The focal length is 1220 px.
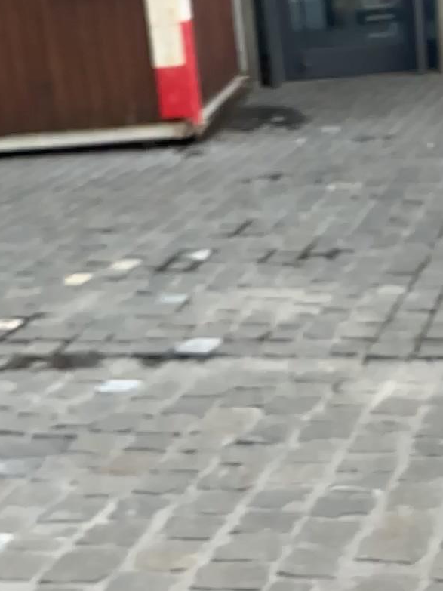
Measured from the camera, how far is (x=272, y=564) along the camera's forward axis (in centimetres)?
178

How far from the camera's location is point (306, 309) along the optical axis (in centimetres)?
325

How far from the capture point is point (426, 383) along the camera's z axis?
101 inches

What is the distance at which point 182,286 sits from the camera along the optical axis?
11.8 ft

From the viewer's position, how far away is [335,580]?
1709 millimetres

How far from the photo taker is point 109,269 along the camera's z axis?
3876 millimetres

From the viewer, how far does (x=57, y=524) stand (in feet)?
6.59

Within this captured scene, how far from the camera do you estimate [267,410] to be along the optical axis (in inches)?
97.8
